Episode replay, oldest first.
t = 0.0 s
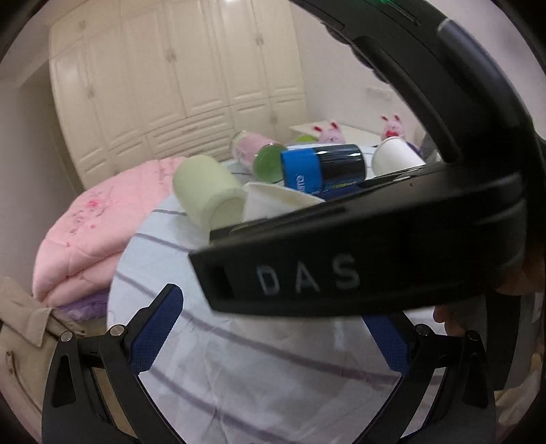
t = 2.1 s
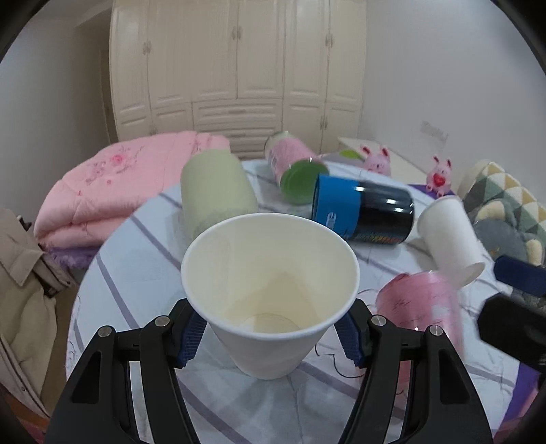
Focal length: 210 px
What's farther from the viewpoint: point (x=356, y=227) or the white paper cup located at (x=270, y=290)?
It would be point (x=356, y=227).
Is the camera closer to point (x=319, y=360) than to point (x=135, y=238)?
Yes
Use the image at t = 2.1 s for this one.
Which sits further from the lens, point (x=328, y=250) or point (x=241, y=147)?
That's point (x=241, y=147).
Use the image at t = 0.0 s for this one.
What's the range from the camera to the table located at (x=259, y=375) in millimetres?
About 113 millimeters.
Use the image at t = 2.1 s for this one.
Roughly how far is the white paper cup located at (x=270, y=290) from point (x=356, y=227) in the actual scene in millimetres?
114 millimeters
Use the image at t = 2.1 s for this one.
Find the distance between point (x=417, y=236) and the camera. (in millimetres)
Roughly 222 millimeters.
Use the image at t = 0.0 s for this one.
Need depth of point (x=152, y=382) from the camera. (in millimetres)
107 millimeters or so.
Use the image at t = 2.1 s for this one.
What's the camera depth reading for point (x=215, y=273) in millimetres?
The depth is 96 millimeters.
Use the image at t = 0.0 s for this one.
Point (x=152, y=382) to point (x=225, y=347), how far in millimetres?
I get 69 millimeters.
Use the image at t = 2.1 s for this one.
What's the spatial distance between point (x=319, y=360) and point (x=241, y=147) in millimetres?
About 1895 millimeters apart.
